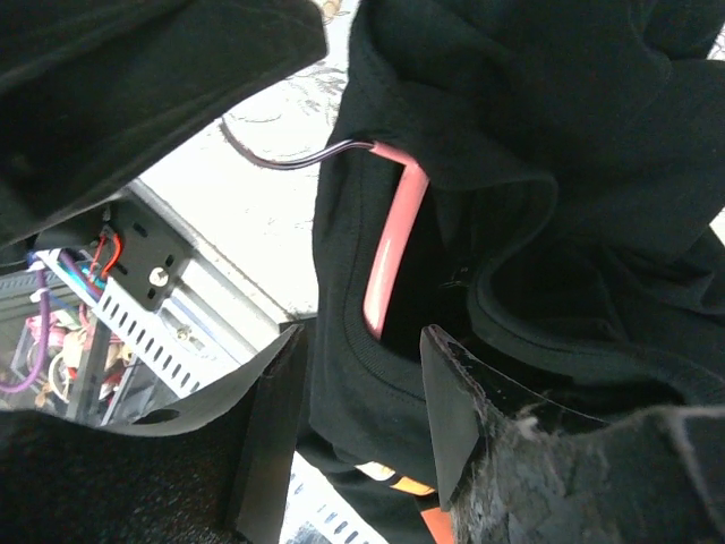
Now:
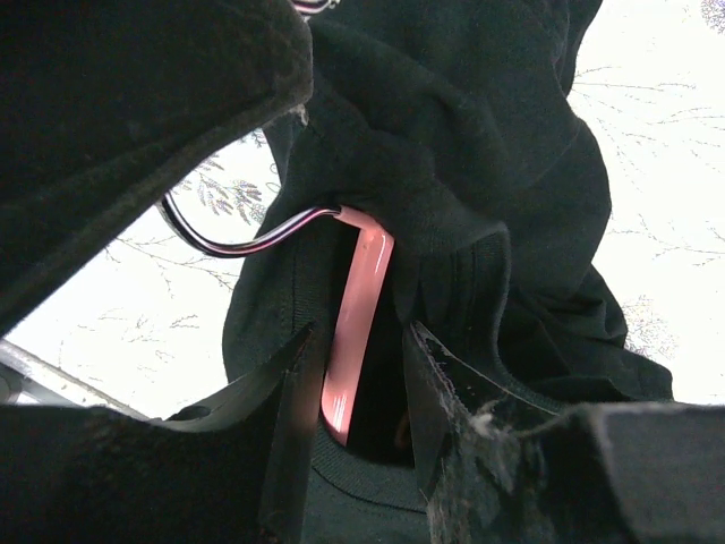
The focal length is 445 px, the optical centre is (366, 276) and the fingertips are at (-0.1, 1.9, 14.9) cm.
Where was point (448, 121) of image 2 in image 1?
[494, 71]
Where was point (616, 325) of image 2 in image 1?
[721, 302]
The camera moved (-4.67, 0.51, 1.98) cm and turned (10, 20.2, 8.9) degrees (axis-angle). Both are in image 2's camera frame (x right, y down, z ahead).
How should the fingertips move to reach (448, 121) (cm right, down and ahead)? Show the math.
Match in image 1: (494, 71)
Lens distortion: small
Without the rotation = (494, 71) rotated by (-10, -20.2, -8.9) degrees = (307, 159)
Shift in x = 307 - 448 = -141 px
Pixels from centre = 307 - 366 = -59 px
Depth = (focal length * move right - pixels from centre * move ahead) / shift = (445 * (-4.67) - (-59) * 1.98) / (-141) = (-2078.15 - (-116.82)) / (-141) = -1961.33 / (-141) = 13.9 cm
Right of the camera = (x - centre x) * depth / focal length = (448 - 366) * 13.9 / 445 = 2.6 cm
Down from the camera = (y - centre y) * depth / focal length = (121 - 276) * 13.9 / 445 = -4.8 cm
From the fingertips = (right, down, depth) - fingertips = (2.6, -4.8, 13.9) - (-0.1, 1.9, 14.9) = (2.7, -6.7, -1.0) cm
If I closed now, would that point be between the fingertips? no
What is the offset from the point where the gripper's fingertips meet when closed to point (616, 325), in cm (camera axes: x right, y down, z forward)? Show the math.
Match in image 1: (721, 302)
Lens distortion: small
Without the rotation = (721, 302) rotated by (-10, -20.2, -8.9) degrees = (522, 334)
Shift in x = 522 - 616 = -94 px
Pixels from centre = 522 - 366 = 156 px
Depth = (focal length * move right - pixels from centre * move ahead) / shift = (445 * (-4.67) - 156 * 1.98) / (-94) = (-2078.15 - 308.88) / (-94) = -2387.03 / (-94) = 25.4 cm
Right of the camera = (x - centre x) * depth / focal length = (616 - 366) * 25.4 / 445 = 14.3 cm
Down from the camera = (y - centre y) * depth / focal length = (325 - 276) * 25.4 / 445 = 2.8 cm
From the fingertips = (right, down, depth) - fingertips = (14.3, 2.8, 25.4) - (-0.1, 1.9, 14.9) = (14.4, 0.9, 10.5) cm
If I closed now, would that point be between the fingertips? no
